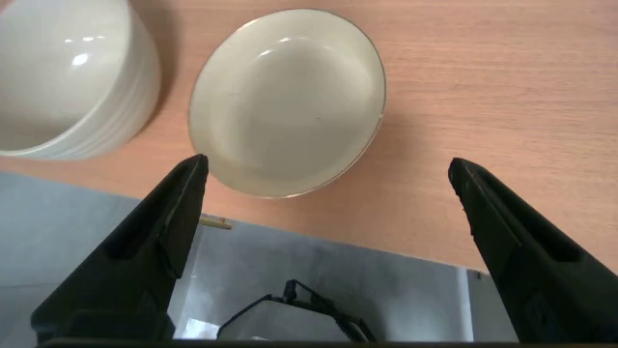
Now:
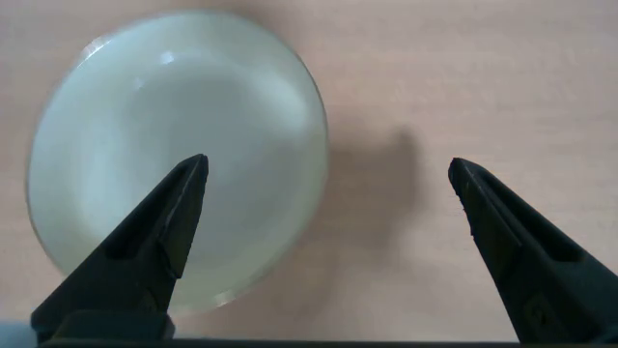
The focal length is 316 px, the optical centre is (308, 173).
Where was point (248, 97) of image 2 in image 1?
[332, 70]
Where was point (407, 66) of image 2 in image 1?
[458, 55]
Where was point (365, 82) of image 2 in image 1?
[422, 66]
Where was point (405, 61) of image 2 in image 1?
[456, 51]
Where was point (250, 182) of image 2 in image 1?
[326, 131]
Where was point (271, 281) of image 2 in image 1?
[333, 200]
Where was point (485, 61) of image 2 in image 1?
[526, 54]
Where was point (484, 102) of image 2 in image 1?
[519, 87]
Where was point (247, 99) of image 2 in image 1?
[331, 72]
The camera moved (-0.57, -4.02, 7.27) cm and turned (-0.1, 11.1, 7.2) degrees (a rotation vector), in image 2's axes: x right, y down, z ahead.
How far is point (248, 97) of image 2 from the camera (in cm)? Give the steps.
Match in image 1: (332, 70)
Lens distortion: small
Without the rotation = (332, 70) rotated by (0.1, -11.1, -7.2) degrees = (257, 70)
Disparity in y = 70 − 97 = -27 px
Pixels from centre = 70 − 173 = -103 px
Depth = (focal length × move down − pixels from centre × move ahead) ÷ disparity = (316 × (-4.02) − (-103) × 7.27) ÷ (-27) = (-1270.32 − (-748.81)) ÷ (-27) = -521.51 ÷ (-27) = 19.3 cm
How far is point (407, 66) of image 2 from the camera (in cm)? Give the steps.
Match in image 1: (458, 55)
Lens distortion: small
Without the rotation = (458, 55) rotated by (0.1, -11.1, -7.2) degrees = (374, 49)
Disparity in x = 374 − 407 = -33 px
Pixels from centre = 374 − 308 = 66 px
Depth = (focal length × move right − pixels from centre × move ahead) ÷ disparity = (316 × (-0.57) − 66 × 7.27) ÷ (-33) = (-180.12 − 479.82) ÷ (-33) = -659.94 ÷ (-33) = 20.0 cm
